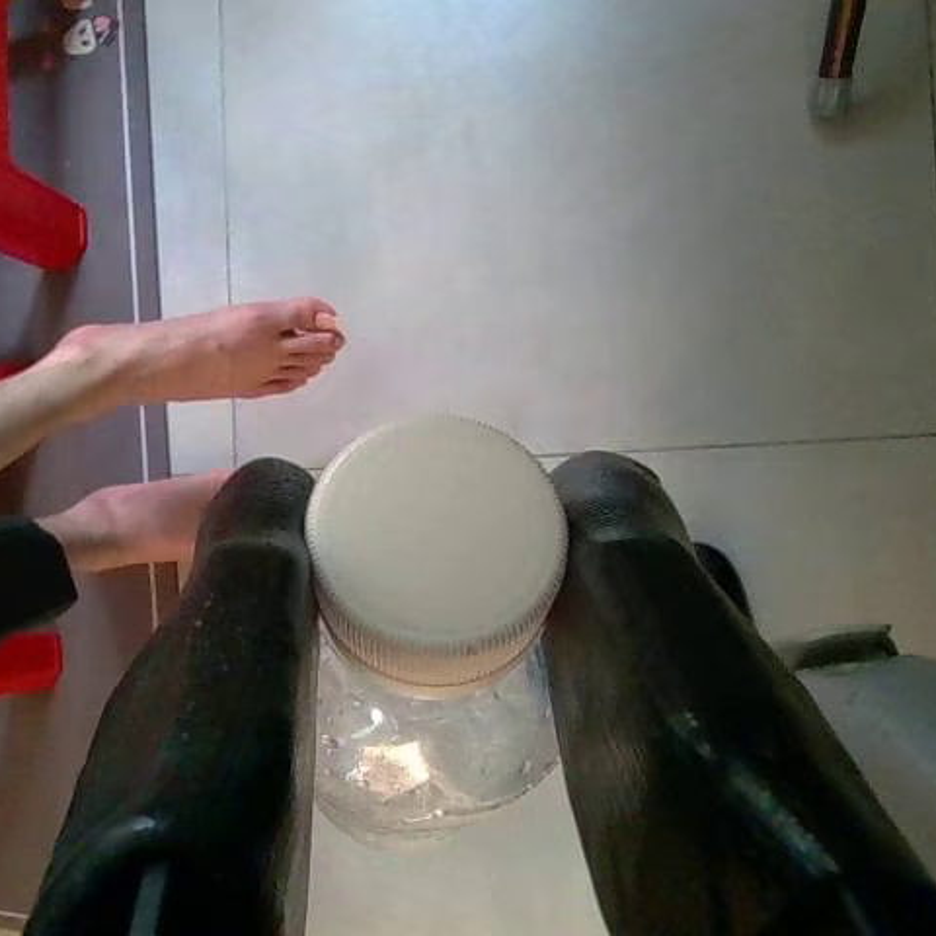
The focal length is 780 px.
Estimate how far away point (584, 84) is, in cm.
65.5
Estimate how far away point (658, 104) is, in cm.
63.3
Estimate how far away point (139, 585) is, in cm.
78.5
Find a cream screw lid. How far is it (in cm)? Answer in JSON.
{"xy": [433, 517], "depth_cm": 8.4}
